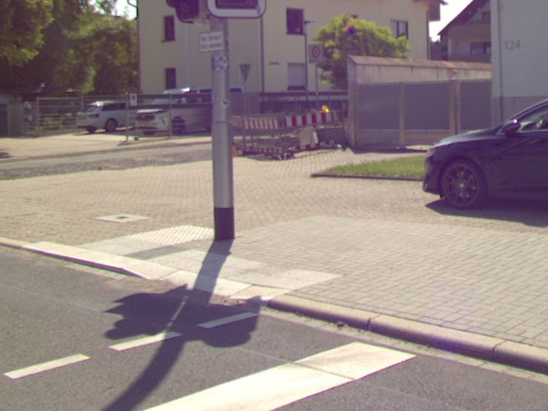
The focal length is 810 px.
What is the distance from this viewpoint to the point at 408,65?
23.8m

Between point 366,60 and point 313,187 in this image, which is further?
point 366,60

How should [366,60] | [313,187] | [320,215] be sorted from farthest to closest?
[366,60], [313,187], [320,215]

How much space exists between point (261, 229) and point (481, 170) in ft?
9.15

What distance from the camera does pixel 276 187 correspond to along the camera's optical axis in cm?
1385

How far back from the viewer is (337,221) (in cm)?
988

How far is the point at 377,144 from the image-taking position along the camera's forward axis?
23035 mm

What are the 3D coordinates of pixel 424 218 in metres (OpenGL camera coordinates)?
(1.85, -0.16, -9.82)

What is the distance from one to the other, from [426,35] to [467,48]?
23.7 m

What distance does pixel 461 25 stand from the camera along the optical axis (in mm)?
71606

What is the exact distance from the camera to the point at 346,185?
13.6m

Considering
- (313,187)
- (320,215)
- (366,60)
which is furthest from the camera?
(366,60)

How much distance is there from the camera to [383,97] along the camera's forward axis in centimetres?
2093

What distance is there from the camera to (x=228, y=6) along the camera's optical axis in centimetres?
831

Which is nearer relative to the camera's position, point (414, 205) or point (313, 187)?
point (414, 205)

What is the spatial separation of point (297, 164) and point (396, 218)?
9.17 meters

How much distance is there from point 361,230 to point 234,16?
2680mm

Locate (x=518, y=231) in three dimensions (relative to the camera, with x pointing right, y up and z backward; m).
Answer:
(2.60, -0.27, -8.48)

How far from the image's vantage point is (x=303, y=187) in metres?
13.6

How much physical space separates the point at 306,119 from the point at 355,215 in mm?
15636

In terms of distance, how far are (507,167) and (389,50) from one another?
18.1 meters

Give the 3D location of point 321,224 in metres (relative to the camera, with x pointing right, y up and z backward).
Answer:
(0.59, -0.21, -9.71)
